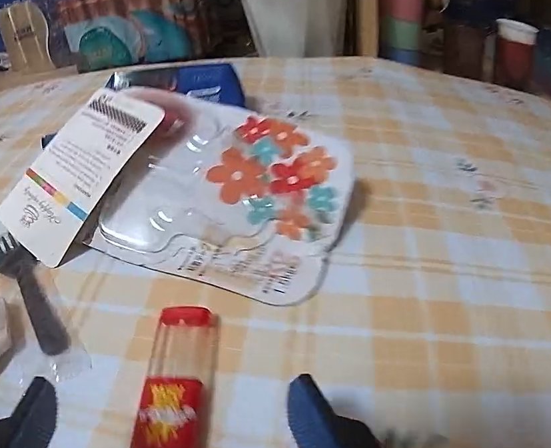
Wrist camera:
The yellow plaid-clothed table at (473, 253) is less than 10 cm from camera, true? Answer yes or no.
No
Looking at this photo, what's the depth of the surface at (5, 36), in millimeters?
691 mm
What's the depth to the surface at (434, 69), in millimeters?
575 mm
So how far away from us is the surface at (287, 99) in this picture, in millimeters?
387 mm
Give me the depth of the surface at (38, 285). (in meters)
0.188 m
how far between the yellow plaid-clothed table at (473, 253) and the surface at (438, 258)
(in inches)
1.0 in
